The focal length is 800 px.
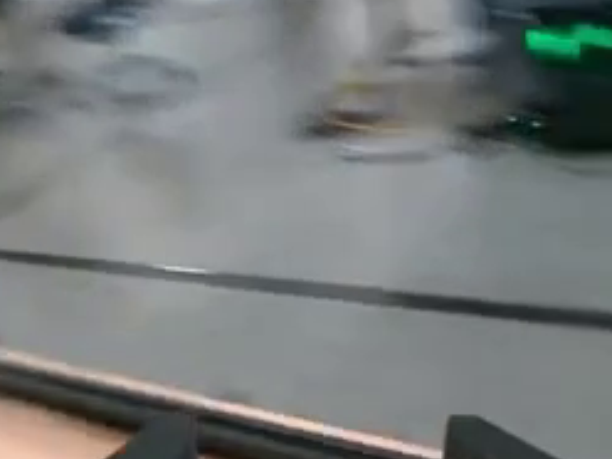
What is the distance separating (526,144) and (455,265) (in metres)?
0.86

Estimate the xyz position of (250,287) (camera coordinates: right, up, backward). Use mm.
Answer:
(-173, -180, -2448)

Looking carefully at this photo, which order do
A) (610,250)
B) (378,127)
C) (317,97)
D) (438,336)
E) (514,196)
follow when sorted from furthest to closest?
1. (317,97)
2. (378,127)
3. (514,196)
4. (610,250)
5. (438,336)

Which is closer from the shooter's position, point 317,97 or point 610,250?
point 610,250

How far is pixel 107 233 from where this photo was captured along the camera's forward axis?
305.2 cm

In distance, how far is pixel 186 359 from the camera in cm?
215.6

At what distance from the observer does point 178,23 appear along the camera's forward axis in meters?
6.11

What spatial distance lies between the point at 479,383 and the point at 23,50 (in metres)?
4.28

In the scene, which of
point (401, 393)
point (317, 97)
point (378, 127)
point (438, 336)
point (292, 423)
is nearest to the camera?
point (292, 423)

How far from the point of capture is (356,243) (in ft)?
8.46

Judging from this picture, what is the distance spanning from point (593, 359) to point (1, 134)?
3862 millimetres

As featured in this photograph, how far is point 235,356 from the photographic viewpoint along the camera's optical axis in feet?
6.96

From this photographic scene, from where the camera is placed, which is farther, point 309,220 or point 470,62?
point 470,62

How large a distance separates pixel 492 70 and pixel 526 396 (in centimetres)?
215.9

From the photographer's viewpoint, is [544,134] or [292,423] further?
[544,134]

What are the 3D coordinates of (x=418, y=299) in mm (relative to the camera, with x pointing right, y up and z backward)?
(300, -195, -2203)

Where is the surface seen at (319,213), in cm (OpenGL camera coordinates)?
(4.1, 5.0, -283.1)

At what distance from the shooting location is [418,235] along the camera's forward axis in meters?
2.53

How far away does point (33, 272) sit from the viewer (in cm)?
286.8

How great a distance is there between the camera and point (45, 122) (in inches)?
185.01

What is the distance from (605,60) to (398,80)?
1402mm

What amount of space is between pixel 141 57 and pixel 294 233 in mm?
3144

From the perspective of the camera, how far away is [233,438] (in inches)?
16.31
